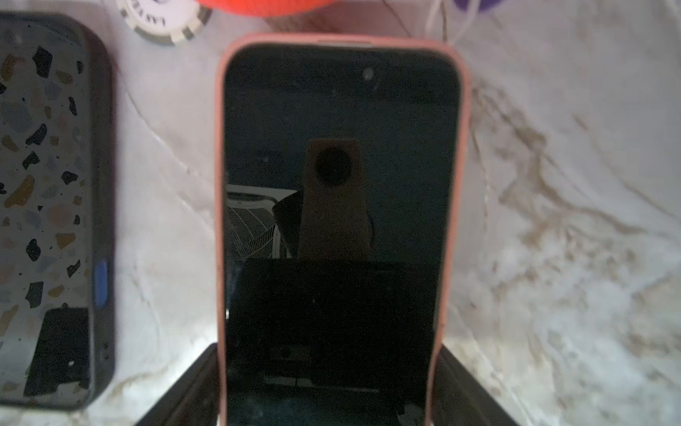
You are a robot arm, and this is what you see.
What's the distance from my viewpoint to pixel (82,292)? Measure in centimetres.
Close to 9.9 cm.

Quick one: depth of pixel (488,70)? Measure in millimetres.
Roughly 108 mm.

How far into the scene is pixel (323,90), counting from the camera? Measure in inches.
It's roughly 3.1 in from the lens.

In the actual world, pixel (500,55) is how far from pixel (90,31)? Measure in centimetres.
Just about 16.1 cm.

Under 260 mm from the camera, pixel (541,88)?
Yes.

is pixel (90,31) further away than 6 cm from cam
Yes.

